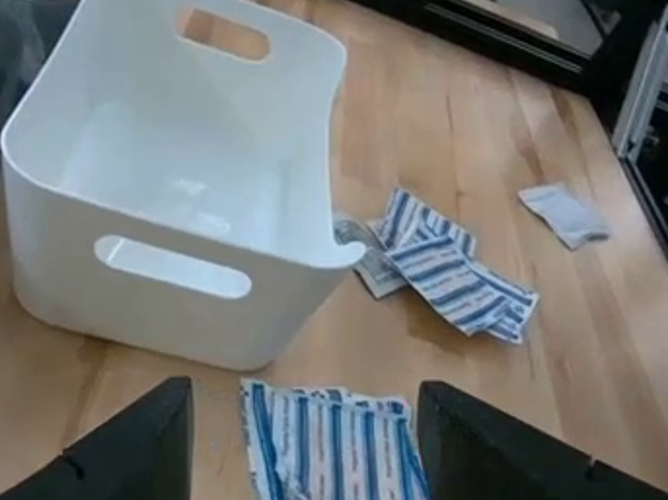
The camera depth at point (476, 489) is 8.4 cm.
From the viewpoint of this photo, point (82, 267) is 22.4 cm away.
In camera coordinates, point (197, 115) has a depth of 38.1 cm.
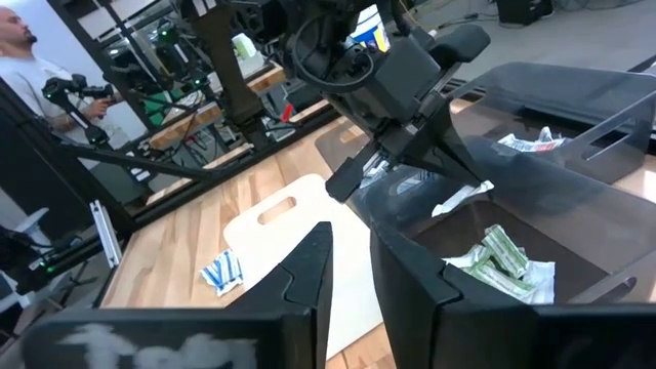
The camera depth at point (163, 134) is 172.0 cm.
From the viewpoint of this photo, point (630, 137) is 29.3 cm away.
In camera coordinates, point (565, 274) has a depth of 26.9 cm.
